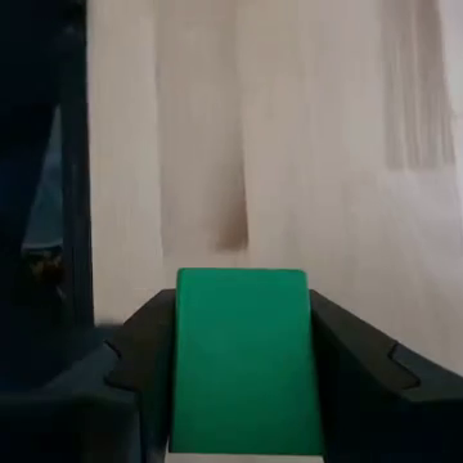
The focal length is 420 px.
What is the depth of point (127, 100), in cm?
23.5
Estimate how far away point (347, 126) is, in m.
0.193
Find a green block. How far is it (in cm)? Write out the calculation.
Position in the image: (245, 396)
Endpoints: (176, 360), (313, 363)
Size in pixels = √((313 - 176)² + (363 - 360)²) = 137 px
Physical size ≈ 2.7 cm
Distance = focal length · physical size / size in pixels = 420 · 2.7 / 137 = 8.3 cm
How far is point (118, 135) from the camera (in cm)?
23.5
